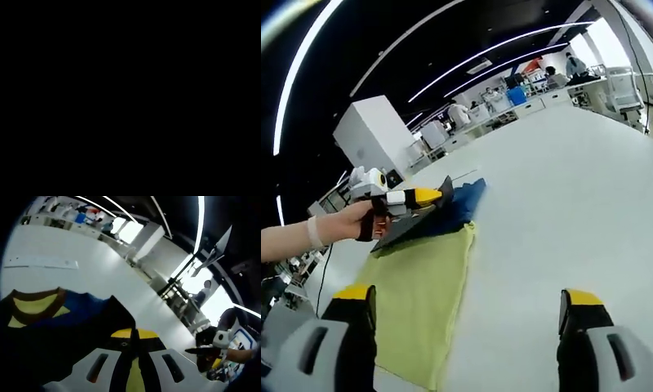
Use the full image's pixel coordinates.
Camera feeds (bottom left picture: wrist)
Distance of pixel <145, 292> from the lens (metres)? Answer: That's 0.418 metres.
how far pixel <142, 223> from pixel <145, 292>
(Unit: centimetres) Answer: 520.3 centimetres
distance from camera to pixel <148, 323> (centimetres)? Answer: It's about 24.5 centimetres away.
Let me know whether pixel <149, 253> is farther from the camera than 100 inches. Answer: Yes
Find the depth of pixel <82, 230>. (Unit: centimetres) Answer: About 129.1 centimetres from the camera.
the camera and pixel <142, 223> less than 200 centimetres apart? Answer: No
